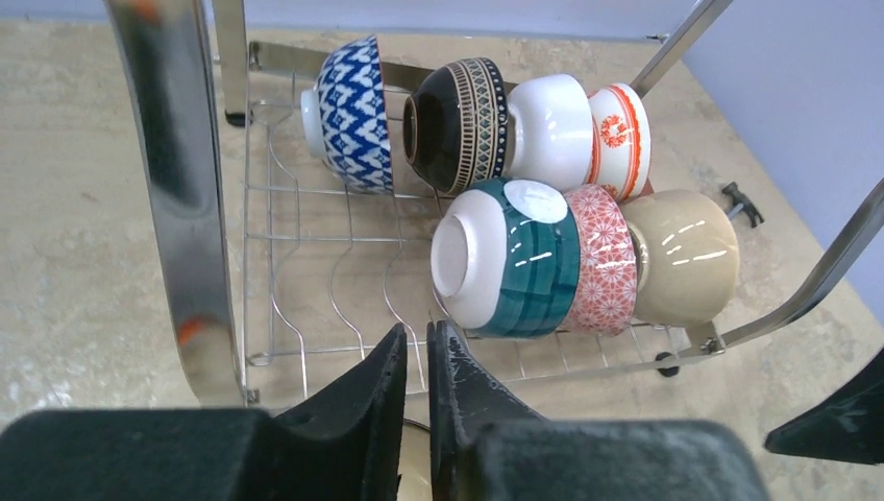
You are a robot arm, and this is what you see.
Quick sanity check: is the rack located at x=336, y=242 closer than 41 cm to the end effector tips? (yes/no) yes
I want to know how far the pink star-patterned bowl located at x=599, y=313 is from the camera. 29.9 cm
Does reaching the pink star-patterned bowl mean moving the hand left or right? right
